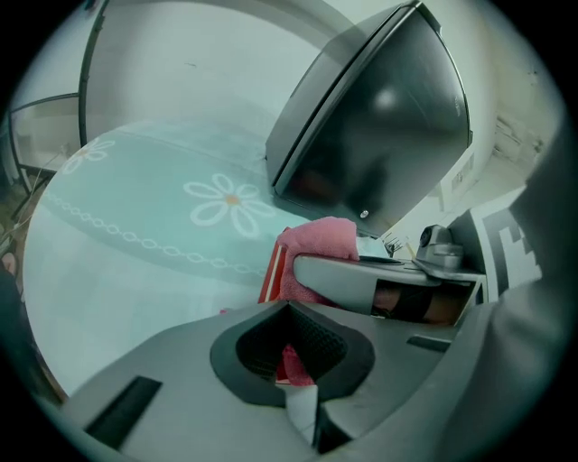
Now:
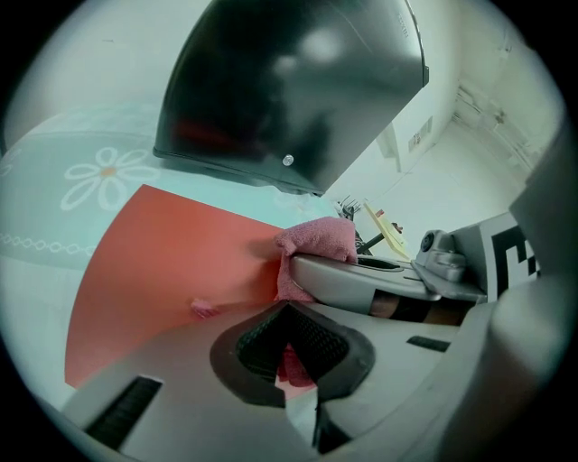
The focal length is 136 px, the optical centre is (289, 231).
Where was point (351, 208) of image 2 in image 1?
[392, 246]
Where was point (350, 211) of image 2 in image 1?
[391, 249]
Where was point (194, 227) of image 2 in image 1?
hidden
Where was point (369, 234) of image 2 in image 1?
hidden
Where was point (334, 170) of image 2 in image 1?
[391, 219]
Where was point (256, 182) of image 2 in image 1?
hidden
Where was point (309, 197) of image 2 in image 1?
[368, 239]
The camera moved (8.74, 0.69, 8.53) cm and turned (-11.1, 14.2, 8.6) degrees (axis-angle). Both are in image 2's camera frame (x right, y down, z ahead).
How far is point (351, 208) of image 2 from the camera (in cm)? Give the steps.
Match in image 1: (392, 246)
Lens distortion: too large to triangulate
Estimated depth ≈ 202.3 cm
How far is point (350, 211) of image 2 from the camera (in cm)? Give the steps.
Match in image 1: (391, 249)
Lens distortion: too large to triangulate
Estimated depth ≈ 200.2 cm
